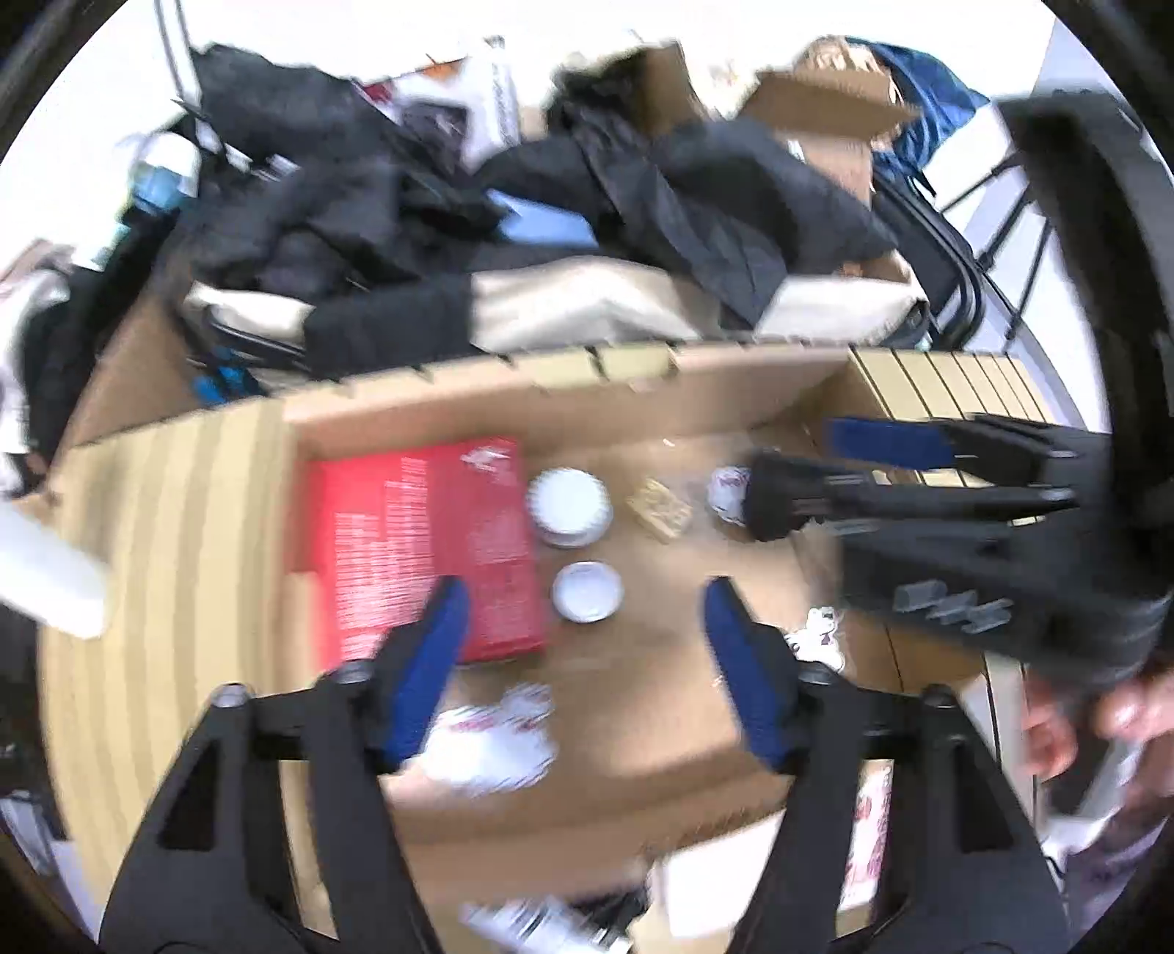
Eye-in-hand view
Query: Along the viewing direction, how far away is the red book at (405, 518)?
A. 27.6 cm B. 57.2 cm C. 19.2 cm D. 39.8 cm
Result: C. 19.2 cm
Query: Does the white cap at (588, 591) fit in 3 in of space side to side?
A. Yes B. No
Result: A. Yes
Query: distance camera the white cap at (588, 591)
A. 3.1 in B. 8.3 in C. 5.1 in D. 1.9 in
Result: B. 8.3 in
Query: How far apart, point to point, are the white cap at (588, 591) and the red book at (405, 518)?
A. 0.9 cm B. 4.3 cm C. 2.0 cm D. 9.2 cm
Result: D. 9.2 cm
